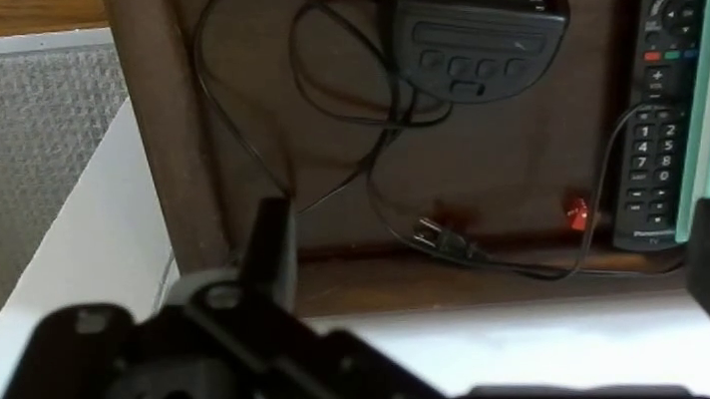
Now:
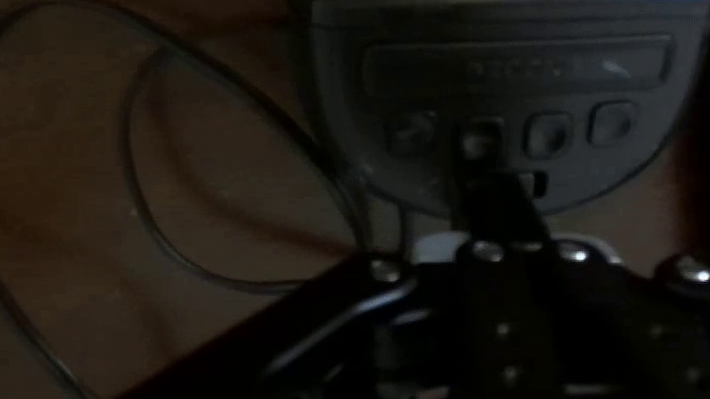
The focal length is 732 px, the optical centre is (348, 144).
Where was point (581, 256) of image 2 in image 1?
on the gripper
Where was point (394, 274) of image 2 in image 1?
on the gripper
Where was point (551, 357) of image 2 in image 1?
on the gripper
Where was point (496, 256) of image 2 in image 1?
on the gripper
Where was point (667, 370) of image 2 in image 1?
on the gripper
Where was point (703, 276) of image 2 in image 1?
on the gripper
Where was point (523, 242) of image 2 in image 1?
on the gripper
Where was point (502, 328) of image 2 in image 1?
on the gripper
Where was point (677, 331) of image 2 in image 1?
on the gripper
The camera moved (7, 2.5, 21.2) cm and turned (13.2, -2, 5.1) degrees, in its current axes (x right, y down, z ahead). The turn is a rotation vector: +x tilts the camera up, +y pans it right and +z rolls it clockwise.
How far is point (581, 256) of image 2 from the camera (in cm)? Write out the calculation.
In image 1: it moves with the camera, so can't triangulate
Estimated depth ≈ 12.6 cm
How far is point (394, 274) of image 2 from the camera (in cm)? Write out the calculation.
In image 1: it moves with the camera, so can't triangulate
Estimated depth ≈ 11.9 cm
